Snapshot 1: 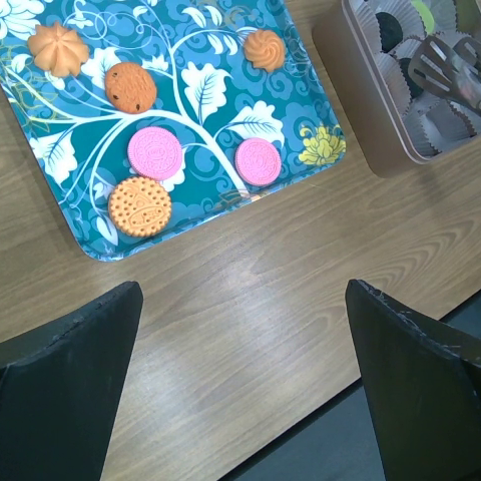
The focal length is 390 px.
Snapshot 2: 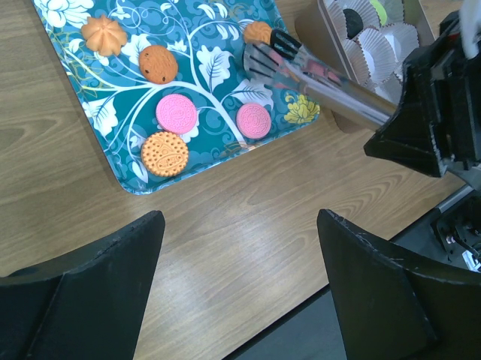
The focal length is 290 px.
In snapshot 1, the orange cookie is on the left.
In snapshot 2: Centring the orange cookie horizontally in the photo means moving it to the right.
